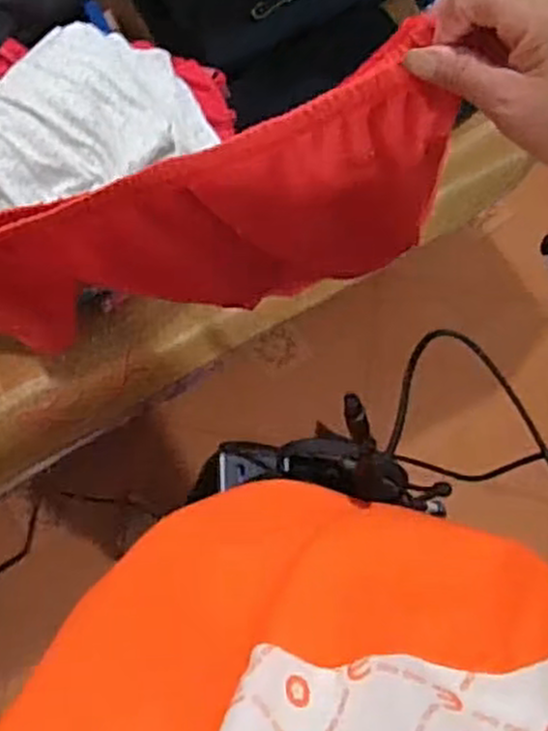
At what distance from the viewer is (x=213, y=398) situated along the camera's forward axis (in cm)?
141.1

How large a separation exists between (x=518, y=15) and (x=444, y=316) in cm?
112.6

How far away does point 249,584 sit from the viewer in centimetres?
36.5

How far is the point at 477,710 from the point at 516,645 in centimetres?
2.8

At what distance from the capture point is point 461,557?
337 mm

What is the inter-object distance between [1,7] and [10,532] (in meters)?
0.83

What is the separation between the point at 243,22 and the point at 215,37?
0.136 ft

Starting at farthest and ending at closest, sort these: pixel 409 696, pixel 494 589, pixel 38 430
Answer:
pixel 38 430
pixel 494 589
pixel 409 696

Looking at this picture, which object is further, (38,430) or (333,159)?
(38,430)

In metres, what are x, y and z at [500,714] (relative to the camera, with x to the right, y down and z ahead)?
(0.073, 0.112, 0.288)

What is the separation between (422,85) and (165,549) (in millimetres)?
272

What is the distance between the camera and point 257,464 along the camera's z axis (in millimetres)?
505

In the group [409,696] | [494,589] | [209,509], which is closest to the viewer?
[409,696]

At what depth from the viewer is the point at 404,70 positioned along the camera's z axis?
38.0 centimetres

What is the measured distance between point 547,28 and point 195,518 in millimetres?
298

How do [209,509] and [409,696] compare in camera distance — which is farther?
[209,509]

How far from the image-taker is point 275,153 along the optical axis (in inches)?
16.28

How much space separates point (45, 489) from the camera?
1312mm

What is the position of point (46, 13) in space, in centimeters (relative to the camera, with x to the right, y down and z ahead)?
(-28.6, -44.5, 87.7)

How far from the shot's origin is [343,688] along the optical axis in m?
0.31

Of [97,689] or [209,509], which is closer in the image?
[97,689]

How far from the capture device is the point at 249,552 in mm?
384

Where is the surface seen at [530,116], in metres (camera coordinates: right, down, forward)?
(0.116, -0.115, 0.346)
